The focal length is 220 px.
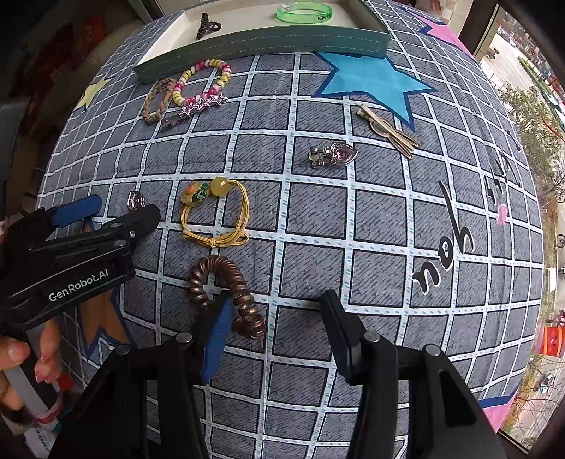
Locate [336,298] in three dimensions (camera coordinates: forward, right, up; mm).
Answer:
(110, 32, -30)

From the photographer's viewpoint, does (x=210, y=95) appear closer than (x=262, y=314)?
No

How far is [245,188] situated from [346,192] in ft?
0.22

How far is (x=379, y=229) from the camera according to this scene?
0.13 metres

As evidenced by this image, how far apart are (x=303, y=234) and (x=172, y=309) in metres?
0.10

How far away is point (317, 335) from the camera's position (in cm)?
12.4

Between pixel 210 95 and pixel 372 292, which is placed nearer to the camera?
pixel 372 292

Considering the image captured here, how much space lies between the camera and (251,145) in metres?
0.15

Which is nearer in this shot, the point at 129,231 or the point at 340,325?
the point at 340,325

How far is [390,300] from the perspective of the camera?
4.74 inches

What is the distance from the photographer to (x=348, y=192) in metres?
0.13

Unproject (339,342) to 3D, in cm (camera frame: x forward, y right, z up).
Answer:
(8.1, 2.6, -4.2)

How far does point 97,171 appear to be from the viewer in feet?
0.56

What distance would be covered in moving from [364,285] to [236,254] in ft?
0.27

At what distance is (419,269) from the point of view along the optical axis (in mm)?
120

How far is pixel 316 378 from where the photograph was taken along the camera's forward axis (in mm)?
120

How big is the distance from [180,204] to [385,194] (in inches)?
5.72
